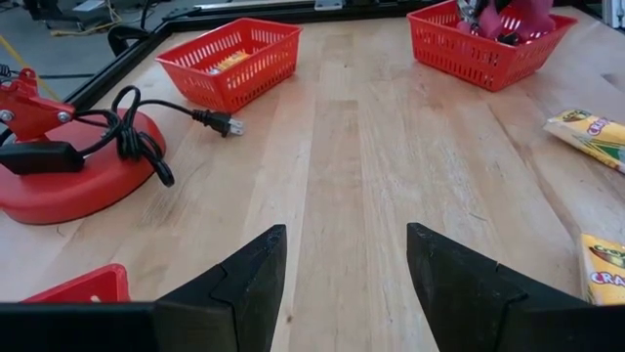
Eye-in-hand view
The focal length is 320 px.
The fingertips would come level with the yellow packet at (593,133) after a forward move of 16 cm.
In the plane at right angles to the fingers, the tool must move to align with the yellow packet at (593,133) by 22 cm to the right and 0 cm up.
